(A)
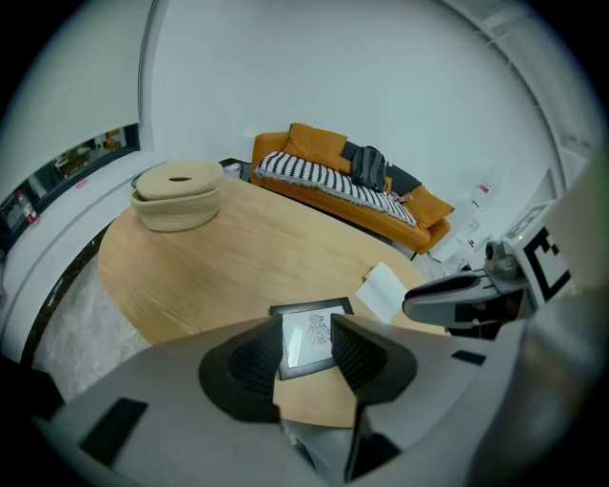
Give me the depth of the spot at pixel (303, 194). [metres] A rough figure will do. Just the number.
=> 1.02
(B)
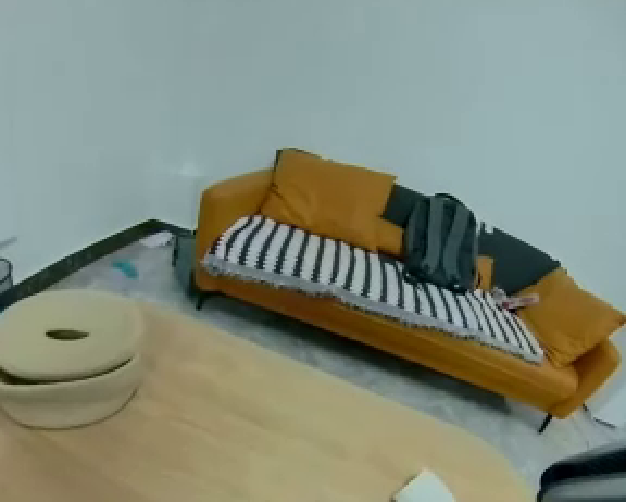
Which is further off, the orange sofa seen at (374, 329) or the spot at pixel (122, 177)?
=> spot at pixel (122, 177)
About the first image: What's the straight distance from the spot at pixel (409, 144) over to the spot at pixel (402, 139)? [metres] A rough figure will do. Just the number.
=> 0.09
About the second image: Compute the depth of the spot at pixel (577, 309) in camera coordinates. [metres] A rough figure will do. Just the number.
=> 1.11
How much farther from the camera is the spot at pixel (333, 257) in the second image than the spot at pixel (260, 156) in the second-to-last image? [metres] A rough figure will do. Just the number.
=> 0.33
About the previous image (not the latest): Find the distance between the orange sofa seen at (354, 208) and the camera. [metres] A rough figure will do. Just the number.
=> 0.99
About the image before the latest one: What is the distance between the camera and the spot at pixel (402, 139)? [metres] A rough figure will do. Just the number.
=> 1.04
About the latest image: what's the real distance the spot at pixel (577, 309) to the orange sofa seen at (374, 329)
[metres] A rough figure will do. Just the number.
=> 0.87
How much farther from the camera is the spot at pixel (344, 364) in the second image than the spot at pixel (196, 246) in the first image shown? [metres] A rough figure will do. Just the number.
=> 1.01
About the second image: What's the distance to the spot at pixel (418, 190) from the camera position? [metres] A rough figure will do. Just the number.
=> 1.56
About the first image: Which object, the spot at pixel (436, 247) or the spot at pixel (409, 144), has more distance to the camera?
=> spot at pixel (436, 247)
